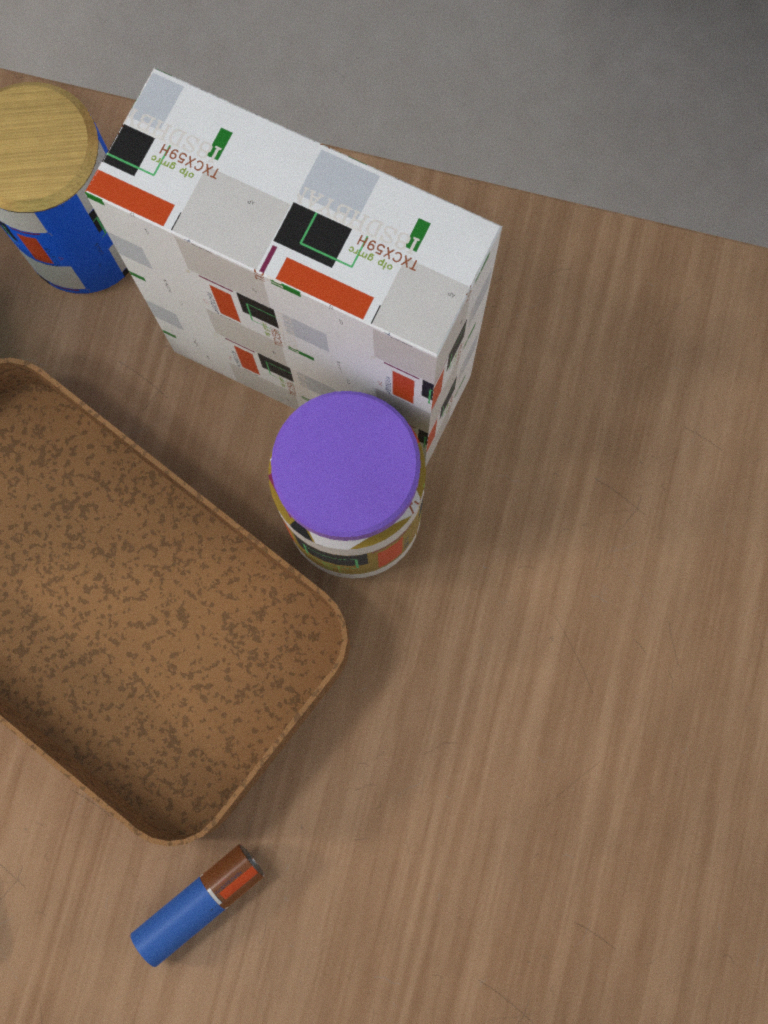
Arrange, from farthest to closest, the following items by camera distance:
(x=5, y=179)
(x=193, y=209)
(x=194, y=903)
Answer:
(x=194, y=903) > (x=5, y=179) > (x=193, y=209)

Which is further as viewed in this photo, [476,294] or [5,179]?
[5,179]

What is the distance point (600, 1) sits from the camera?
159.7 cm

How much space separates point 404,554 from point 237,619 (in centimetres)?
9.5

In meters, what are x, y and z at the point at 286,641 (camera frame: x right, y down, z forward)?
(-0.052, 0.068, 0.689)

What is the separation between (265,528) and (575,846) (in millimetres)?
233

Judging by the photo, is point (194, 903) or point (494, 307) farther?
point (494, 307)

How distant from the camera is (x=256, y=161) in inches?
20.16

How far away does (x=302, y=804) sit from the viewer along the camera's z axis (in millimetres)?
679

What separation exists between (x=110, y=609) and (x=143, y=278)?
0.618ft

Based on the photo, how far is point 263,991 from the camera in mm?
663

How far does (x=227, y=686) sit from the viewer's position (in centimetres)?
68.5

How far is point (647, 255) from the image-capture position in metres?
0.729

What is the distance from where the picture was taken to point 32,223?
62.4 cm

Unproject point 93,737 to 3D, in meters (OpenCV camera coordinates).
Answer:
(-0.152, 0.118, 0.681)

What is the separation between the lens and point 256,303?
0.547 m

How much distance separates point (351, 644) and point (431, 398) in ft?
0.600

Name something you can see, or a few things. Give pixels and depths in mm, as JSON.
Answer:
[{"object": "can", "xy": [54, 187], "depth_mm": 609}, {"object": "box", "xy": [293, 257], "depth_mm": 505}]
